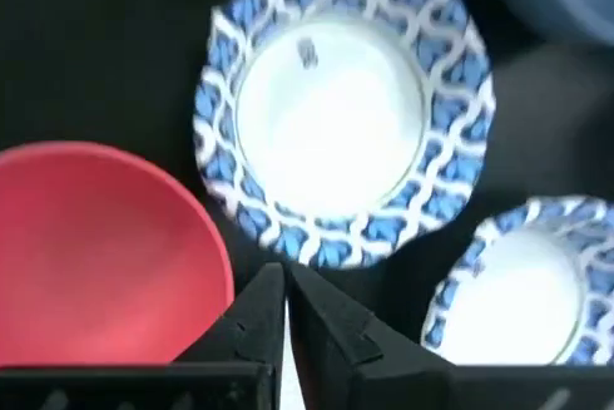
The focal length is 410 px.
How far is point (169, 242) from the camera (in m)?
0.248
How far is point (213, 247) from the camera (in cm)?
22.4
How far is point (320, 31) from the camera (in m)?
0.256
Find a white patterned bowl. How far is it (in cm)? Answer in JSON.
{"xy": [343, 93], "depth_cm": 26.9}
